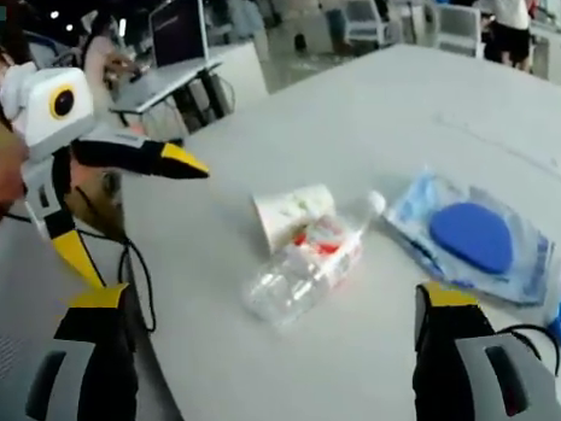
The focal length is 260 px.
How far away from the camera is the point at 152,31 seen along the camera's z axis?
0.675 metres

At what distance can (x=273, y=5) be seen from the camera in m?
3.823

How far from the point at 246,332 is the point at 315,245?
0.112m

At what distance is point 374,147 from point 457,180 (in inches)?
5.91

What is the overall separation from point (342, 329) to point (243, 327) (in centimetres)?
9.7

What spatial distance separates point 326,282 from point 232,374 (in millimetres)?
126

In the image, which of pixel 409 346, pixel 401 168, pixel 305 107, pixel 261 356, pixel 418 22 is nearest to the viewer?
pixel 409 346

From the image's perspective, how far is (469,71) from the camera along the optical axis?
1.768 ft

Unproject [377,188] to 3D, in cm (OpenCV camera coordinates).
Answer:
(13.1, -2.7, 32.9)

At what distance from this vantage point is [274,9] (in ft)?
12.670

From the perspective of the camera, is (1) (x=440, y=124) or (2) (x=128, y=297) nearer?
(2) (x=128, y=297)

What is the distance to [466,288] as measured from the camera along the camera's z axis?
19.7cm

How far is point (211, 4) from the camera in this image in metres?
3.699

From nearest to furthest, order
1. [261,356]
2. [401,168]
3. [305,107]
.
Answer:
[261,356]
[401,168]
[305,107]

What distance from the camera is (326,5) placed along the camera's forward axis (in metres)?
2.380

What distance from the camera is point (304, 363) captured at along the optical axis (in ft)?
0.659

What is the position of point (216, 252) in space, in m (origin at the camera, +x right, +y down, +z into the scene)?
(-0.081, 0.055, 0.319)

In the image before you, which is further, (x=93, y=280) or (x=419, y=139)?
(x=419, y=139)

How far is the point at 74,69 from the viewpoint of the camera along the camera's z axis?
5.20 inches

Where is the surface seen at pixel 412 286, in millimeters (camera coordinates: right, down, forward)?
(130, 79, 224)

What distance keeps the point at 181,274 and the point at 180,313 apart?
5.6cm

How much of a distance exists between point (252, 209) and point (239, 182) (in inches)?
2.86

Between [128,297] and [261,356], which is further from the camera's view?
[261,356]
